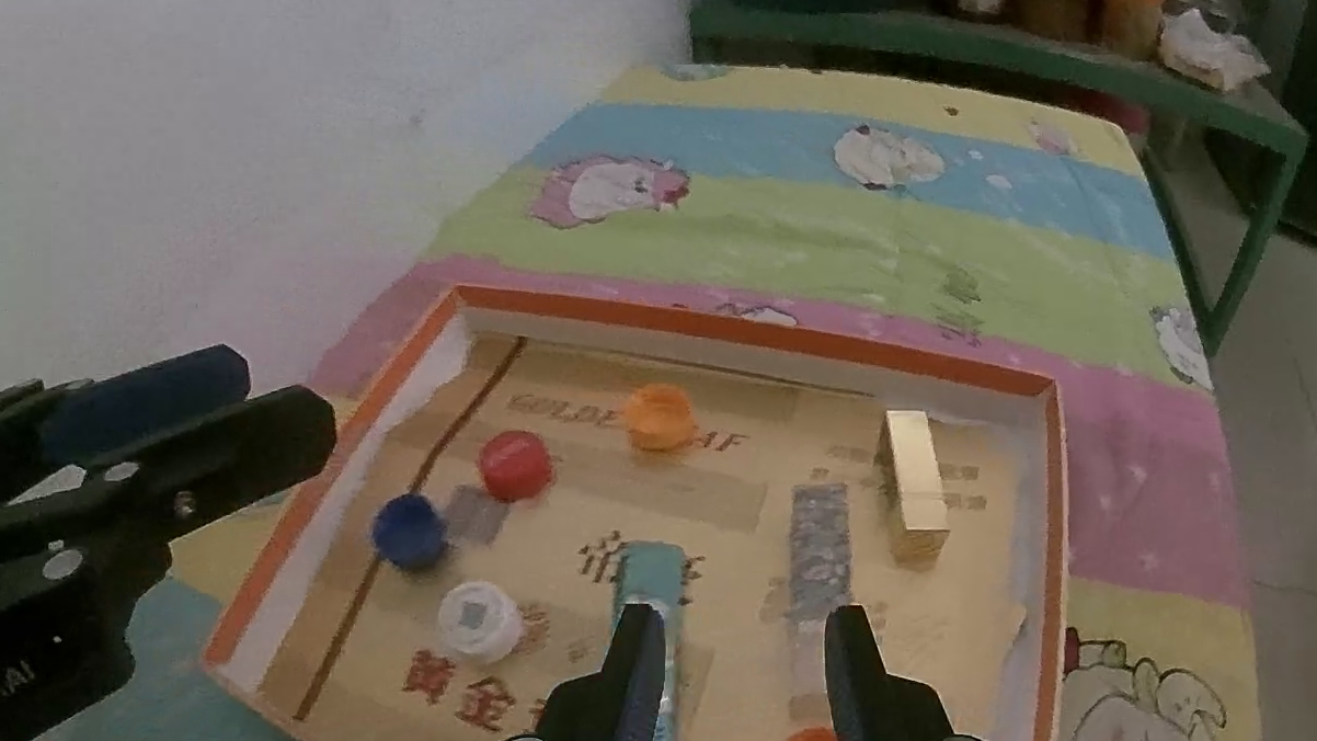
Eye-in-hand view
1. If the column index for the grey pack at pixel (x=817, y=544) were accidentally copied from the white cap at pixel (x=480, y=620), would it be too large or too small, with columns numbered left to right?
too small
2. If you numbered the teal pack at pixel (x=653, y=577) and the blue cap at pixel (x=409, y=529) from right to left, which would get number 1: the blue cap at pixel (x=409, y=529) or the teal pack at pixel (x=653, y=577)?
the teal pack
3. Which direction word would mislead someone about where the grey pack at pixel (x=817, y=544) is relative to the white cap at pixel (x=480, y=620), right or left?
left
